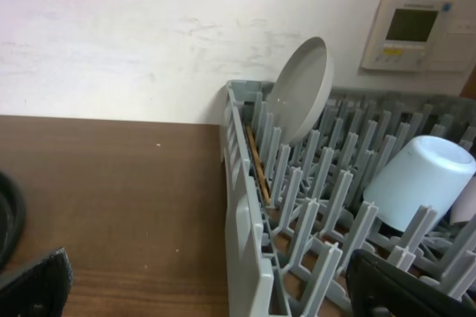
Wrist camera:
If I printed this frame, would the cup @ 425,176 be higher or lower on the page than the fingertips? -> higher
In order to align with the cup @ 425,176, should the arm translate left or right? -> right
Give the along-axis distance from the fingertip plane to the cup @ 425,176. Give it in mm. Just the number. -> 165
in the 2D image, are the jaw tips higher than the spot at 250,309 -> yes
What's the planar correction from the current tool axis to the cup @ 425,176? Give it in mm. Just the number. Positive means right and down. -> [206, 56]
